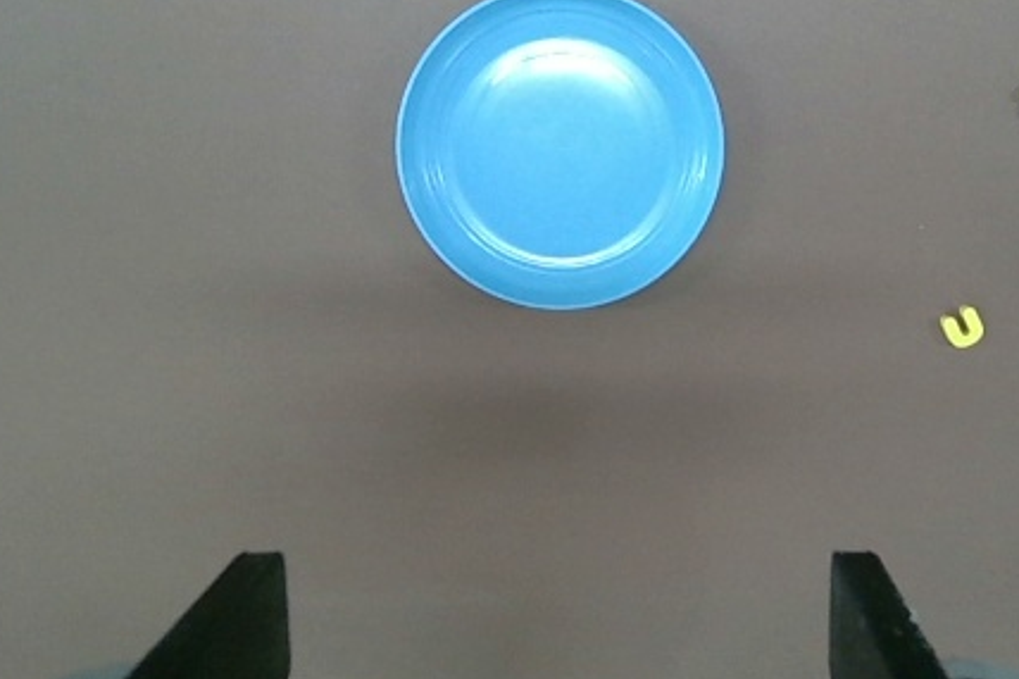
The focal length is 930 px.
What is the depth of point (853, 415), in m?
0.62
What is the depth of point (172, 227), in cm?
57.8
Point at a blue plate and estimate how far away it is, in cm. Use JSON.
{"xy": [560, 146], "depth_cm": 57.6}
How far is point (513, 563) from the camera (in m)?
0.62
